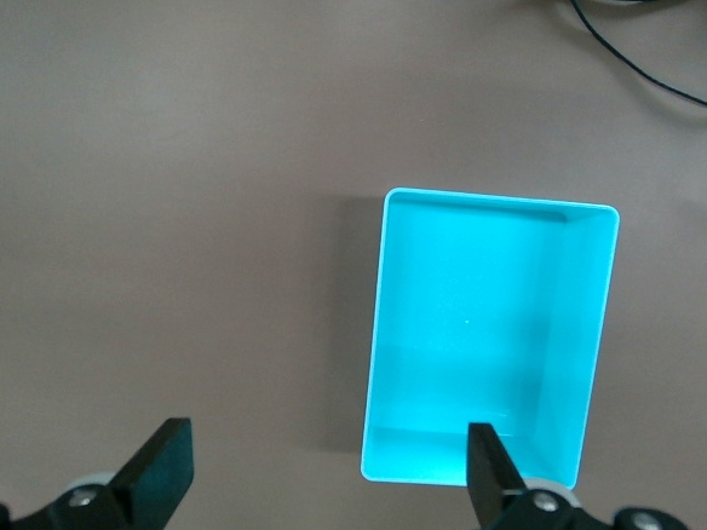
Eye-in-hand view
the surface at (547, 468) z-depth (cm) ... 54.9
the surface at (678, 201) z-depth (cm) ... 56.6
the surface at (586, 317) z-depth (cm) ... 52.3
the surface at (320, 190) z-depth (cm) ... 56.7
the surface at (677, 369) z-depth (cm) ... 59.9
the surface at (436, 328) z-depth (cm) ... 59.2
